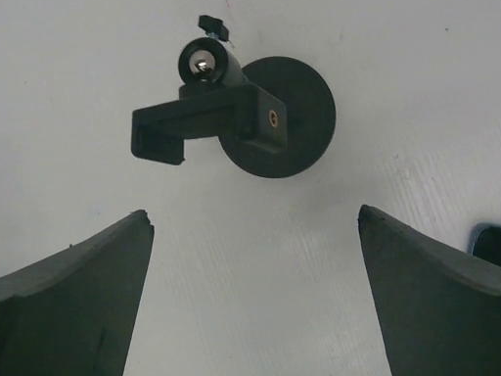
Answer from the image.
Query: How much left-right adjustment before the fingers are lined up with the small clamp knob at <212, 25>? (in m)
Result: left by 0.023 m
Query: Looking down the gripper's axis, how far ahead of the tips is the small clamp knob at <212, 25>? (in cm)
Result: around 11.0 cm
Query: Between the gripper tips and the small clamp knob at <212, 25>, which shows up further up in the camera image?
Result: the small clamp knob at <212, 25>
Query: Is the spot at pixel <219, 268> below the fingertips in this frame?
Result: yes
